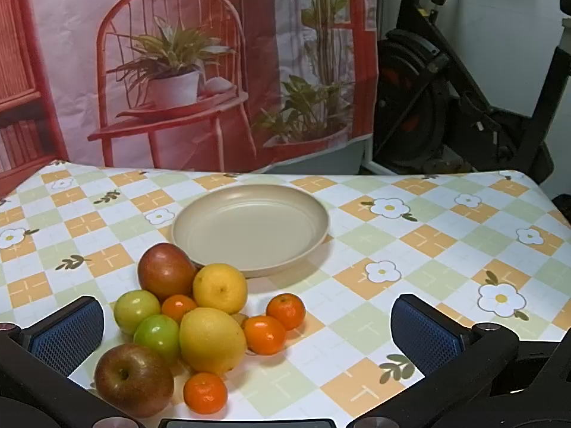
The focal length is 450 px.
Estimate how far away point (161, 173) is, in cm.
76.2
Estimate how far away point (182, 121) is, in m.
1.181
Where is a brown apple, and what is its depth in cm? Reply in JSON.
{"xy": [133, 378], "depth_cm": 31.9}
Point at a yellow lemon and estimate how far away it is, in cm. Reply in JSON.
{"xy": [219, 284], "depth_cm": 41.4}
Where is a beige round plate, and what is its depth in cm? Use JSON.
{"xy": [259, 228], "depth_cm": 57.5}
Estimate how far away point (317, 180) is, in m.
0.694
